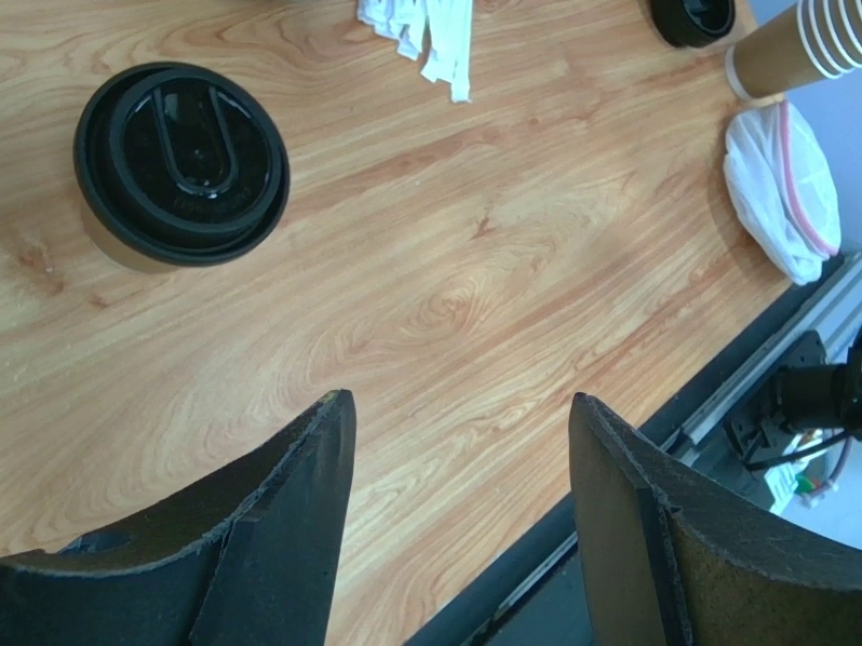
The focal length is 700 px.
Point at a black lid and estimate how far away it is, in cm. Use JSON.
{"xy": [183, 176], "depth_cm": 28.9}
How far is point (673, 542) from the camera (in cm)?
7.8
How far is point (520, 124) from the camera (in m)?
0.551
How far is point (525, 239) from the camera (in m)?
0.538
